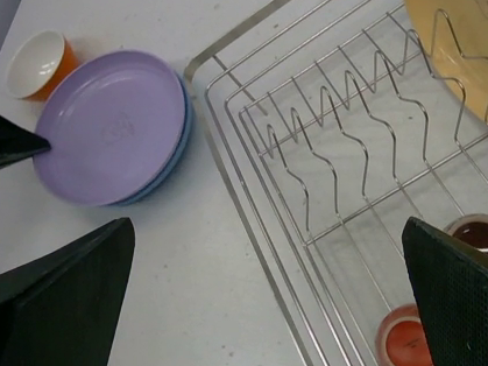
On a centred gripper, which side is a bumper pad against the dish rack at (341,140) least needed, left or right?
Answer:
left
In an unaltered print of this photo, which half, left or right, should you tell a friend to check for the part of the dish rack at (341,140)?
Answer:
right
